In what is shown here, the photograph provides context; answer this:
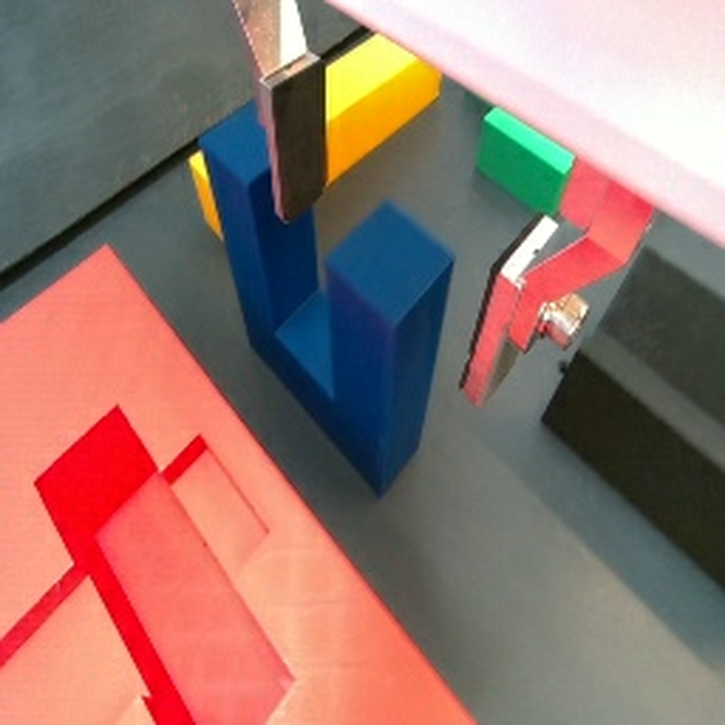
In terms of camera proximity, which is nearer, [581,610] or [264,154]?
[264,154]

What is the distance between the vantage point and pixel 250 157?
16.4cm

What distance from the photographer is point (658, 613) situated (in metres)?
0.190

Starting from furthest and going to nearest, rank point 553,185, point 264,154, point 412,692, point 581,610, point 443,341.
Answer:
point 553,185 → point 443,341 → point 581,610 → point 264,154 → point 412,692

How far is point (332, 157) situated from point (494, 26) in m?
0.245

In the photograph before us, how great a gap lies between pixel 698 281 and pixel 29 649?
1.007 feet

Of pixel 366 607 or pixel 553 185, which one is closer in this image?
pixel 366 607

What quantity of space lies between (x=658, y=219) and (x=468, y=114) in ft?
0.479

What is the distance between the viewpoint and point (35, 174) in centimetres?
27.0

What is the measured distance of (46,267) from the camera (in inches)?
10.92

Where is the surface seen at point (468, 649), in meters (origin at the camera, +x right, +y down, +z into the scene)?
(0.048, 0.089, 0.184)

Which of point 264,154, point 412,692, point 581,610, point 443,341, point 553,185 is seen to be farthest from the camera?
point 553,185

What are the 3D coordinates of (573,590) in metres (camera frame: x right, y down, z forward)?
(0.097, 0.074, 0.194)

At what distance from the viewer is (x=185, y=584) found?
0.186 meters

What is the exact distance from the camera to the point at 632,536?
0.204 meters

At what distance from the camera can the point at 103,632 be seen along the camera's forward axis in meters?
0.146

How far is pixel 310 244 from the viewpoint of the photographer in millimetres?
202

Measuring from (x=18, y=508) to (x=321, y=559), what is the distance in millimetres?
108

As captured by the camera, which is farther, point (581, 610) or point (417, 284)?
point (581, 610)

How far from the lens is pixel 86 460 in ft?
0.568

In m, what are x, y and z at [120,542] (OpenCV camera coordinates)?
(-0.103, 0.058, 0.194)

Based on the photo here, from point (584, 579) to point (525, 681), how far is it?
0.045 meters

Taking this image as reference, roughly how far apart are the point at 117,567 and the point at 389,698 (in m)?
0.127
